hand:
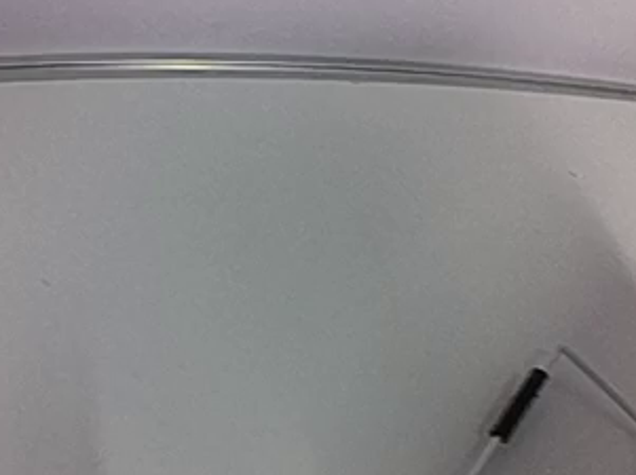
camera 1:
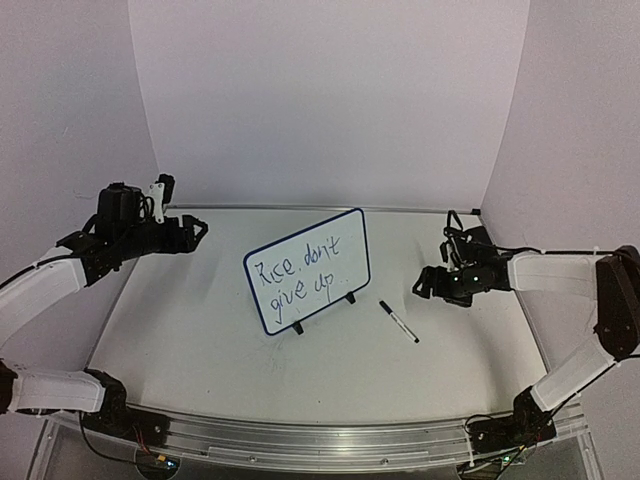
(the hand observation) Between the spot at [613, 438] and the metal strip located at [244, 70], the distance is 0.389 m.
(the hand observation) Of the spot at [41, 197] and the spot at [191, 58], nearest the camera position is the spot at [41, 197].
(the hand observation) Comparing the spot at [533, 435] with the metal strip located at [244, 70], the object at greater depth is the metal strip located at [244, 70].
